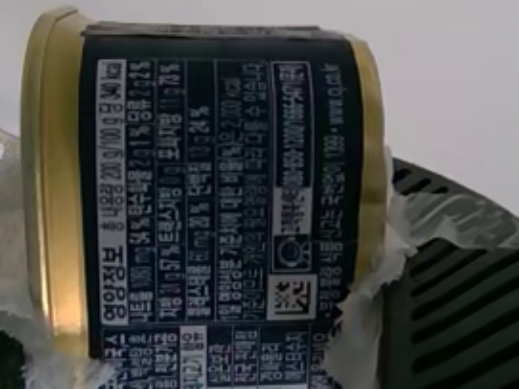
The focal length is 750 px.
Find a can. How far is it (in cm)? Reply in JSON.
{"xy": [202, 161], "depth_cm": 9.6}
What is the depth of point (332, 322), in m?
0.101
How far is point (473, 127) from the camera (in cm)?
88.5
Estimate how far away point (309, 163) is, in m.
0.098
